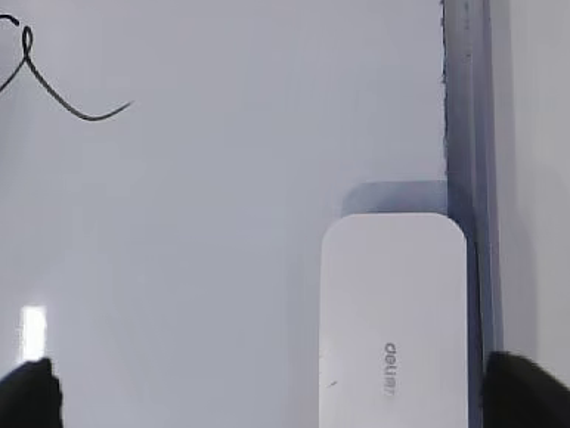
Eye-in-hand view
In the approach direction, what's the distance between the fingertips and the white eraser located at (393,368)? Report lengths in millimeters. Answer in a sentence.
The forward distance from the fingertips along the tool axis to the white eraser located at (393,368) is 148 millimeters.
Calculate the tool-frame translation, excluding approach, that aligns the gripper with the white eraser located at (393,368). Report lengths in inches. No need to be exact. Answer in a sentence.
To line the gripper up with the white eraser located at (393,368) in its own frame, it should move 2 inches right and 4 inches down.
